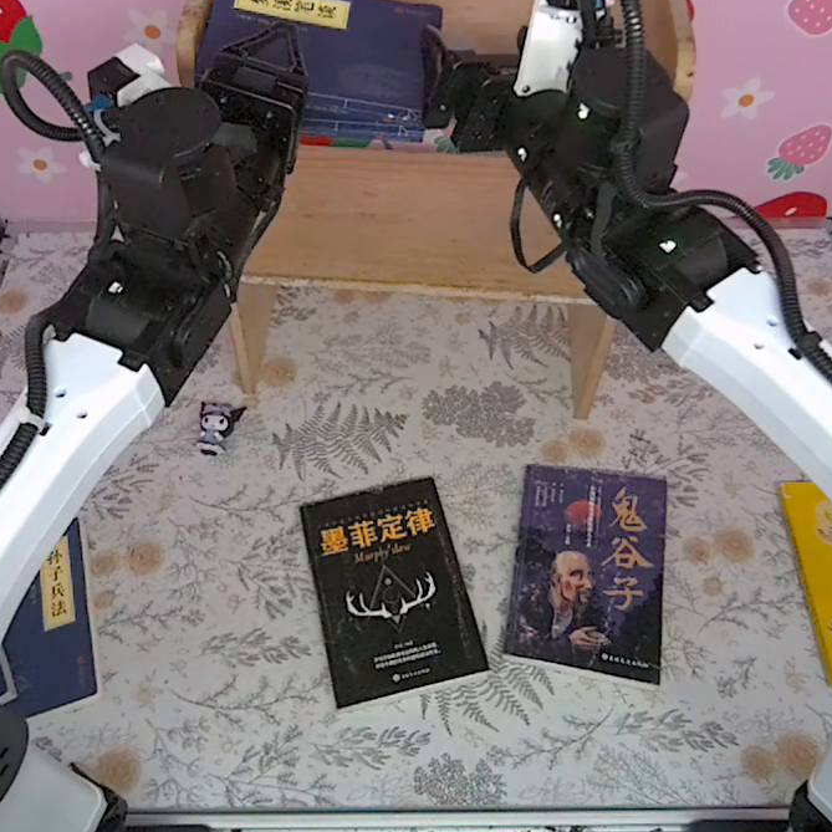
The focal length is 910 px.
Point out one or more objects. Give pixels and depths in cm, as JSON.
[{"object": "dark old man book", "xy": [588, 573], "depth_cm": 91.2}, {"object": "black antler cover book", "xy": [397, 616], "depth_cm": 88.4}, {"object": "Kuromi toy figurine", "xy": [215, 420], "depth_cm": 101.1}]
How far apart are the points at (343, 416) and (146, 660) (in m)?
0.334
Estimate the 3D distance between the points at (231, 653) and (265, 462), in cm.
21.2
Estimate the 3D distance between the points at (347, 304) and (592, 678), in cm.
52.4
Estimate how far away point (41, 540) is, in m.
0.476
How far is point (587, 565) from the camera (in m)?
0.915
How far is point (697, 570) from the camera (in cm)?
92.9
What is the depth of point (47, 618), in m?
0.884
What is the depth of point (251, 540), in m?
0.952
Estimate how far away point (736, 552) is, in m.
0.944
